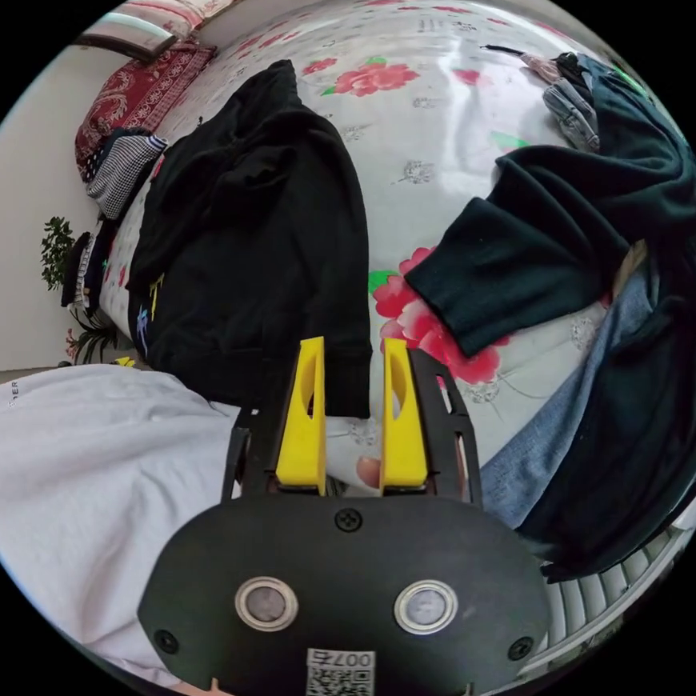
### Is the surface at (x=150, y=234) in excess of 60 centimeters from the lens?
no

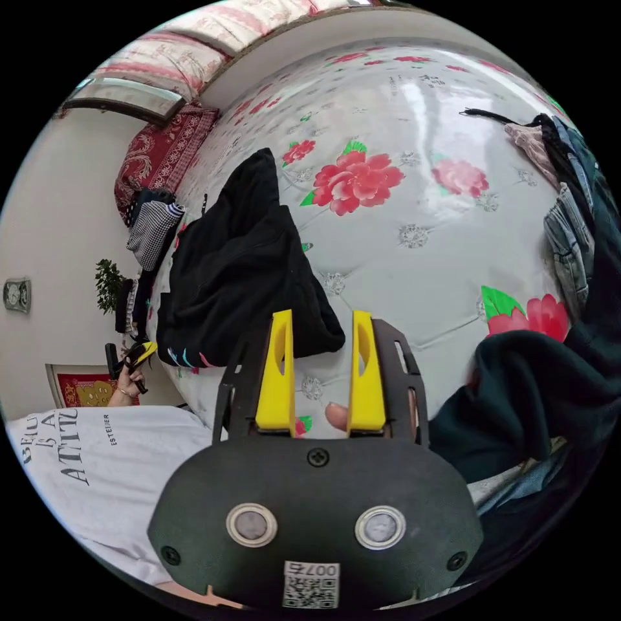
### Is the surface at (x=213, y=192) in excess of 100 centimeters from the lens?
no

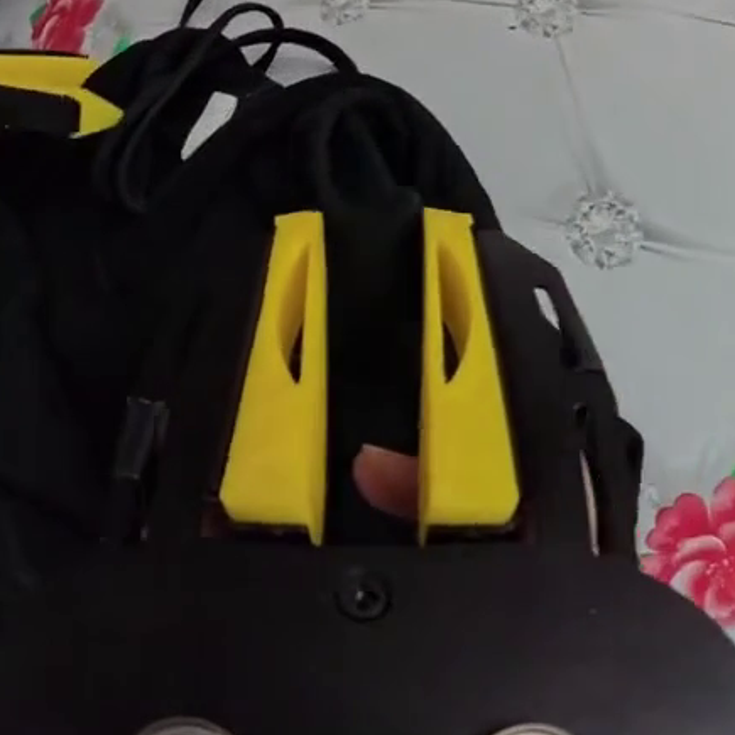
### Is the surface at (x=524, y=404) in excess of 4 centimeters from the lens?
yes

